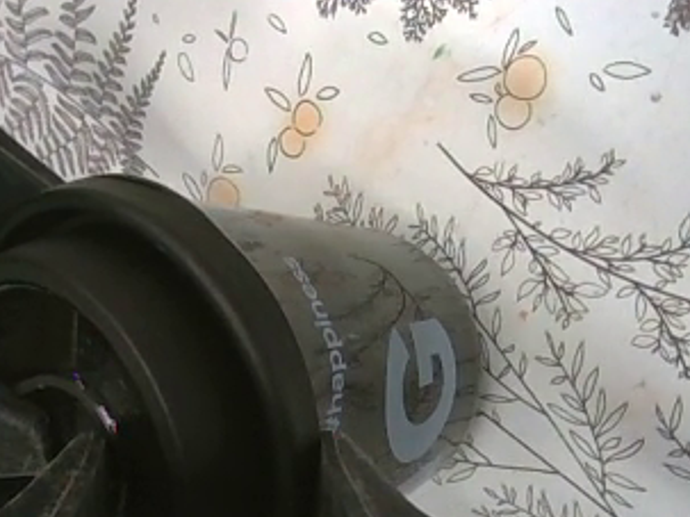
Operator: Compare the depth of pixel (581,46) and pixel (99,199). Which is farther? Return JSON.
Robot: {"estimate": "pixel (581,46)"}
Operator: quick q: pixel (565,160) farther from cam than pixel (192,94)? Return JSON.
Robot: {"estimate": false}
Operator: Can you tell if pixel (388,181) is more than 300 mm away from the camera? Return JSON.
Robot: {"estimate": false}
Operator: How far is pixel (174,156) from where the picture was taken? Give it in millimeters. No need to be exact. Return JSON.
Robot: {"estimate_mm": 275}
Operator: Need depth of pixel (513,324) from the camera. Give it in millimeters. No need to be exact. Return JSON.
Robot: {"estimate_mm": 216}
